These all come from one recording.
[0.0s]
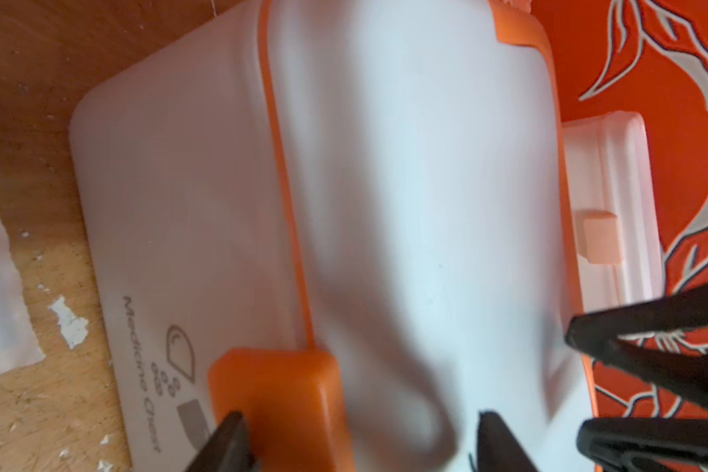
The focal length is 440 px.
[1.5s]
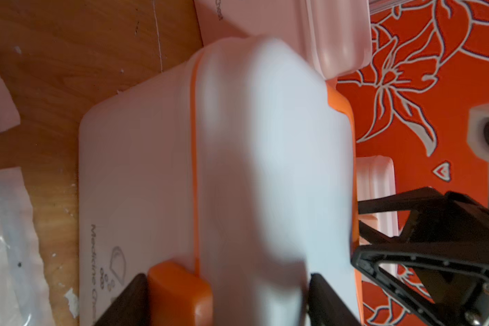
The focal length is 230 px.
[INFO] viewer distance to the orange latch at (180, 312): 76 mm.
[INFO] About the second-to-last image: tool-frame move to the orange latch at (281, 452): 18 mm left, then 3 mm down, then 2 mm back.
